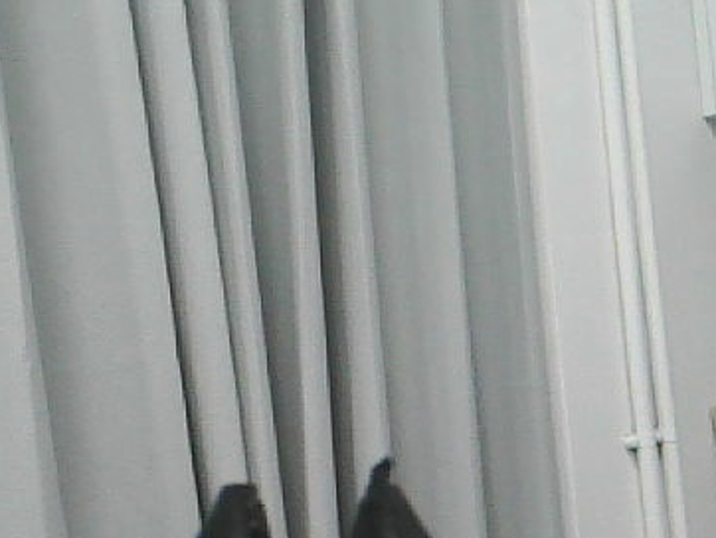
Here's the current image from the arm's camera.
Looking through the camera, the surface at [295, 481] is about 85.2 cm away.
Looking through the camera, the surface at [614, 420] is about 112.3 cm away.
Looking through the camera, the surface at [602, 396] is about 111.6 cm away.
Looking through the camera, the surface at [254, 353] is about 81.3 cm away.
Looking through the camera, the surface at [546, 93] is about 112.7 cm away.
